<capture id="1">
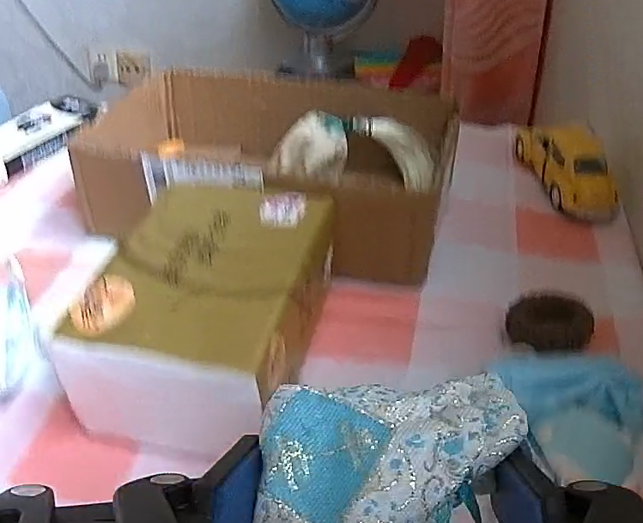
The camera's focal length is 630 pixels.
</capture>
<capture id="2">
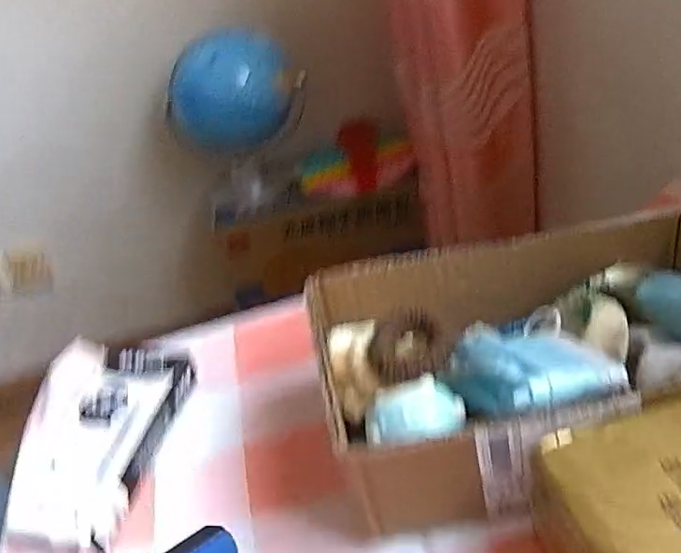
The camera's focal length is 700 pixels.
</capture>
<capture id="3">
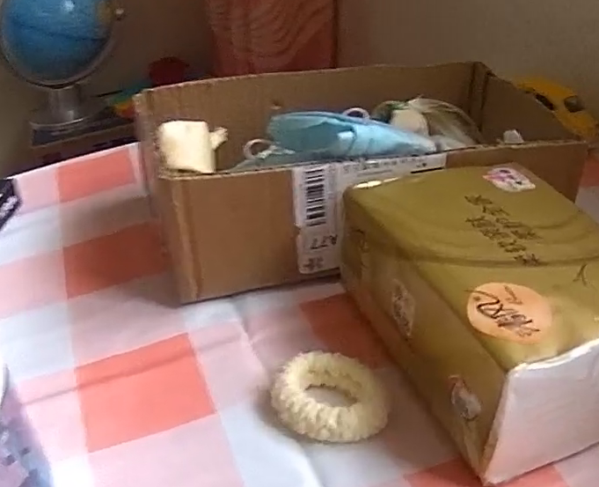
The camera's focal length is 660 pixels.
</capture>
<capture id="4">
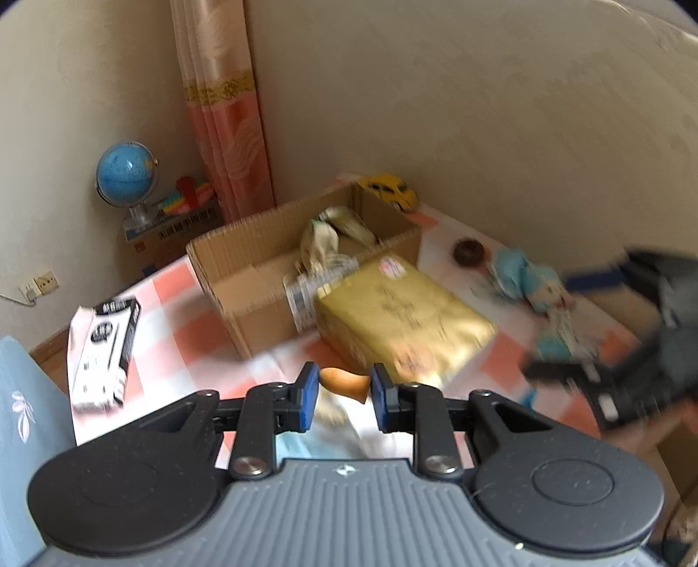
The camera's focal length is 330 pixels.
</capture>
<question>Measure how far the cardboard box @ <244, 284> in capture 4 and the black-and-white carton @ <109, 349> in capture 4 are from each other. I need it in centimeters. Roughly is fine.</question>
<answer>Roughly 18 cm</answer>
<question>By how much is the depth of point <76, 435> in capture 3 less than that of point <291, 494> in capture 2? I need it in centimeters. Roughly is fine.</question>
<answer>10 cm</answer>
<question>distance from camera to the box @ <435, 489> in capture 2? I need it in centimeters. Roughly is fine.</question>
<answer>Roughly 29 cm</answer>
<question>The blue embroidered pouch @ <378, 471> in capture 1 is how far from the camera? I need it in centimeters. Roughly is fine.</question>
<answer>Roughly 12 cm</answer>
